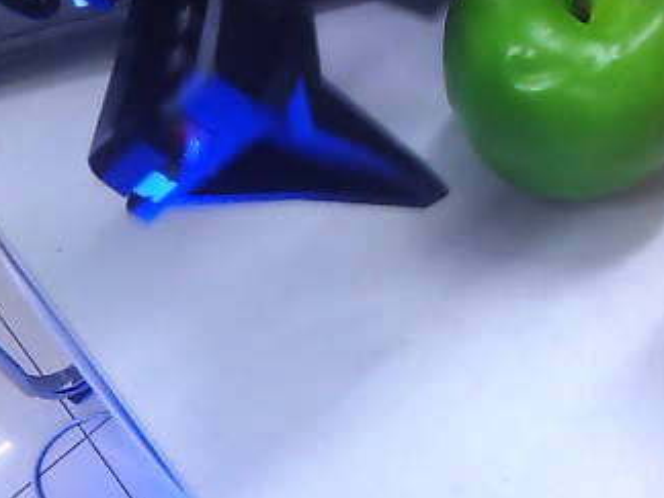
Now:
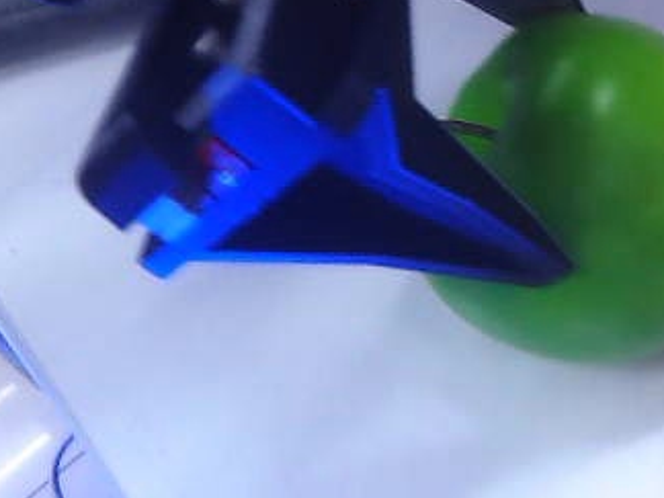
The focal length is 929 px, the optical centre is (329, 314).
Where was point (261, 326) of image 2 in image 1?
[297, 317]
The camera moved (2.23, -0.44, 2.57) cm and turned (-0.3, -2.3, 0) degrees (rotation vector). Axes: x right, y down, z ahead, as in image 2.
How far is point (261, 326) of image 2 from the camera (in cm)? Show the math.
Match in image 1: (297, 317)
Lens distortion: small
Without the rotation = (297, 317) rotated by (0.3, 2.3, 0) degrees = (334, 312)
Parallax in x = 334 - 261 = 73 px
Pixels from centre = 334 - 329 = 5 px
Depth = (focal length × move right - pixels from centre × move ahead) / parallax = (929 × 2.23 - 5 × 2.57) / 73 = (2071.67 - 12.85) / 73 = 2058.82 / 73 = 28.2 cm
